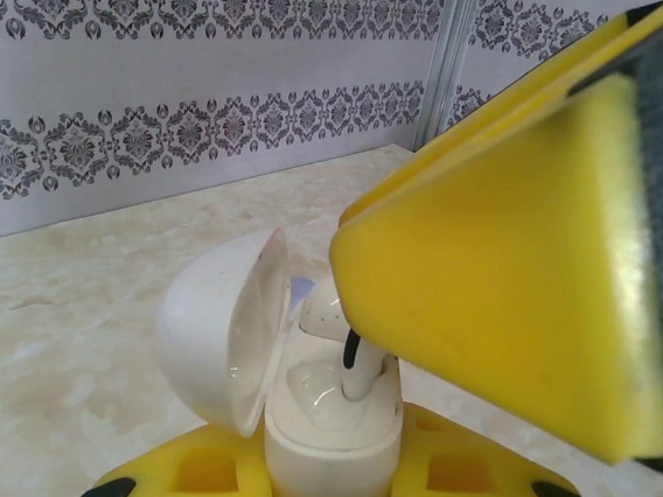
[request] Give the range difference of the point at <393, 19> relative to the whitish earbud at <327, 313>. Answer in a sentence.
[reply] How much farther the point at <393, 19> is than the whitish earbud at <327, 313> from the camera: 58.3cm.
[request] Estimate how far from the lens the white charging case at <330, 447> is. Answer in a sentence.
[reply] The camera sees the white charging case at <330, 447> at a depth of 5.9cm.
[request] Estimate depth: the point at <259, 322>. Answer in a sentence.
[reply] The distance from the camera to the point at <259, 322> comes out to 7.5cm.
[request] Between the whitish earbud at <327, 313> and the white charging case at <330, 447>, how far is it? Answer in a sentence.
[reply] From the white charging case at <330, 447> to the whitish earbud at <327, 313> it is 2.7cm.
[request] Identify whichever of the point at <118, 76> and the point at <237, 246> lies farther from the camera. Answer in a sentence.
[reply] Comparing how far the point at <118, 76> and the point at <237, 246> are from the camera, the farther is the point at <118, 76>.
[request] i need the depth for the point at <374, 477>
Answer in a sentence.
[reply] The distance from the camera to the point at <374, 477> is 6.0cm.
